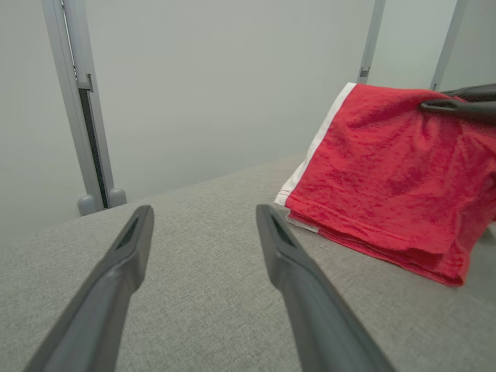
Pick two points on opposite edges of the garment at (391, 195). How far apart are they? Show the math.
True size ≈ 16.7 cm
Opposite edges: (365, 253), (439, 93)
Size in pixels = √((439 − 365)² + (253 − 93)²) = 176 px
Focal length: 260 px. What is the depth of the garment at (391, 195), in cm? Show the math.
Depth = focal length × true size ÷ size in pixels = 260 × 16.7 ÷ 176 = 24.7 cm
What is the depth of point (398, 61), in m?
0.93
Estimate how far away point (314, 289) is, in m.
0.07
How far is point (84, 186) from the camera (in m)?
0.61
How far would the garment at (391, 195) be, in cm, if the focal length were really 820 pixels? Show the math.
Depth = focal length × true size ÷ size in pixels = 820 × 16.7 ÷ 176 = 77.8 cm
